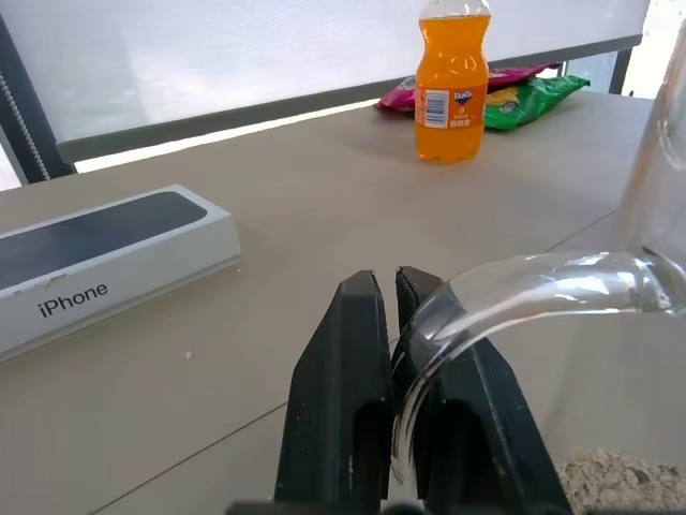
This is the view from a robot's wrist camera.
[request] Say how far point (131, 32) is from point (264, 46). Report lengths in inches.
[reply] 7.2
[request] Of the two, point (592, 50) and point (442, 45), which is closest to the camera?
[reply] point (442, 45)
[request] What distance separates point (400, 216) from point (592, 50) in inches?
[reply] 42.0
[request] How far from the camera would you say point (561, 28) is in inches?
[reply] 37.5
